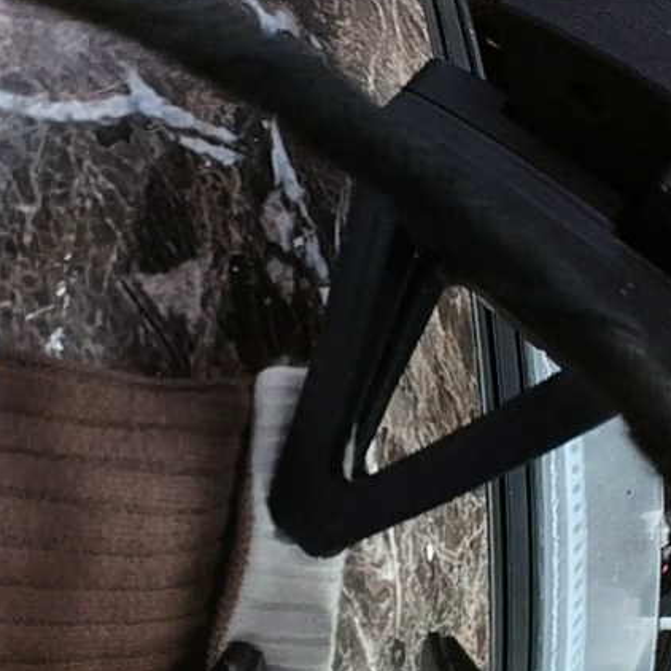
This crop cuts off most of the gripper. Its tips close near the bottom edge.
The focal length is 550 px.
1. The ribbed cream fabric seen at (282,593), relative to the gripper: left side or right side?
left
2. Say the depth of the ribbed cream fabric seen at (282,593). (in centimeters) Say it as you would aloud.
ten centimetres
